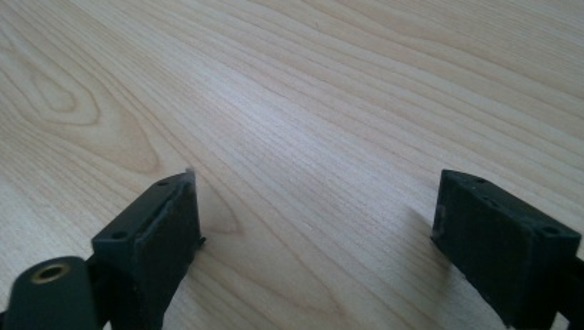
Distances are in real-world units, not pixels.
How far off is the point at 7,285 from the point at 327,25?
0.17 meters

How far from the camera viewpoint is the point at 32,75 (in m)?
0.14

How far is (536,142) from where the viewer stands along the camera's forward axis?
126 millimetres

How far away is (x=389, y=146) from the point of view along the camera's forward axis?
124mm

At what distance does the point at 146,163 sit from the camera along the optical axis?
0.12 metres

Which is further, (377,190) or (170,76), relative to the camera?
(170,76)

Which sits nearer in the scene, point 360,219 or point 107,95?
point 360,219

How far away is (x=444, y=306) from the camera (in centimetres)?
9.5

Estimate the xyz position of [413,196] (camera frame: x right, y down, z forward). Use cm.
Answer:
(4.4, 1.1, 11.3)

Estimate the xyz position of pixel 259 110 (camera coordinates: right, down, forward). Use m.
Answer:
(-0.014, -0.023, 0.132)

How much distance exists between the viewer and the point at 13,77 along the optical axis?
5.48 inches

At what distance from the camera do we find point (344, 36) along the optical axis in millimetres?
155

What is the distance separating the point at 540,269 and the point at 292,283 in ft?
0.21

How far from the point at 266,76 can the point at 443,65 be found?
0.274 ft

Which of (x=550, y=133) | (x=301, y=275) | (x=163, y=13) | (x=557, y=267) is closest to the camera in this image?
(x=557, y=267)

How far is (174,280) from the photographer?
0.07 meters

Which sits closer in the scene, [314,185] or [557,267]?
[557,267]

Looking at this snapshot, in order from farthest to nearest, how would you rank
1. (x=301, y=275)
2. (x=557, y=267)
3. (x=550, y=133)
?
1. (x=550, y=133)
2. (x=301, y=275)
3. (x=557, y=267)

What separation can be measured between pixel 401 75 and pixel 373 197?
2.55 inches

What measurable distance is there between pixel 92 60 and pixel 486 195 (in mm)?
167

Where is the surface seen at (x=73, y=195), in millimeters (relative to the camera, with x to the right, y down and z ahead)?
(-80, 11, 112)

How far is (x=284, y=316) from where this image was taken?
0.09 m

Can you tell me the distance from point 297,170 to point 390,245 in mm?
42
